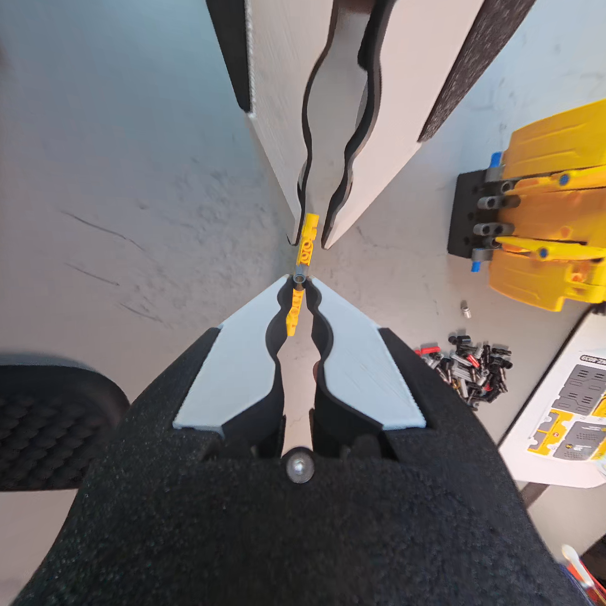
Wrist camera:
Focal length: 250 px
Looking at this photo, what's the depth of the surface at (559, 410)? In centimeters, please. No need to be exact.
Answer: The camera sees the surface at (559, 410) at a depth of 26 cm.
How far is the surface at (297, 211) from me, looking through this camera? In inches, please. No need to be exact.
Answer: The camera sees the surface at (297, 211) at a depth of 5 in.
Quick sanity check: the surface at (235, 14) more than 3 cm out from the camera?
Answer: yes
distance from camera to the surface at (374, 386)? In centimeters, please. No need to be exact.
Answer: Looking through the camera, the surface at (374, 386) is about 7 cm away.
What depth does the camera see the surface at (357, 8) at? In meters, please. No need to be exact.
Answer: The z-distance from the camera to the surface at (357, 8) is 0.11 m.
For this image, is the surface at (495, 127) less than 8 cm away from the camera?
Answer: no
